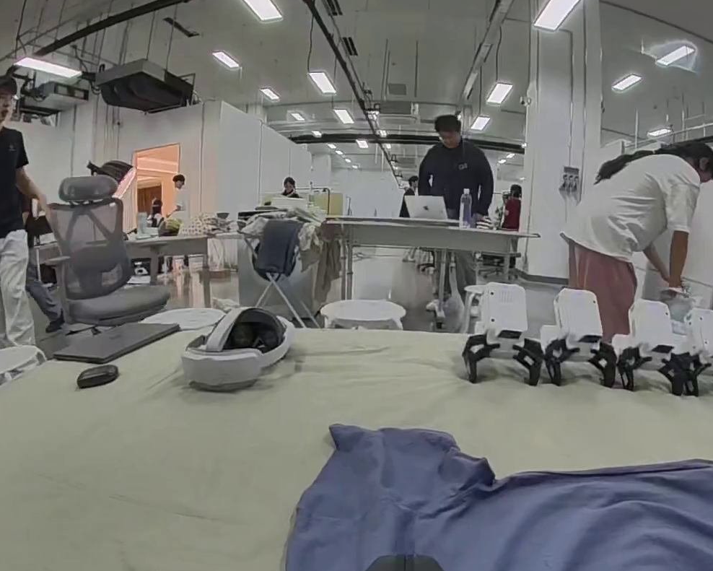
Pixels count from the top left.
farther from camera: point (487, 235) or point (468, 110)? point (468, 110)
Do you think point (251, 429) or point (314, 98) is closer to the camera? point (251, 429)
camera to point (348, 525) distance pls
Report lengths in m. 0.33
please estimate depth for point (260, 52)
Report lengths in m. 6.92
